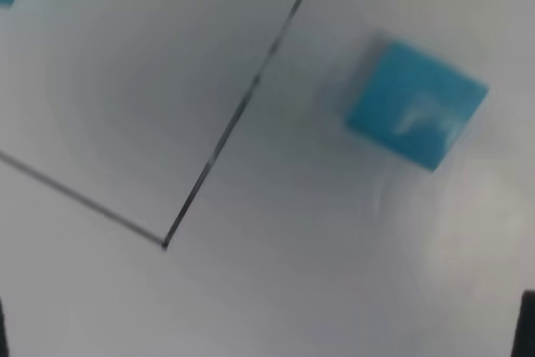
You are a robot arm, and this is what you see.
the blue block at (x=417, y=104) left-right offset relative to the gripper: right: 63mm
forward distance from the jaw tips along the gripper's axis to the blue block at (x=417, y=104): 138mm
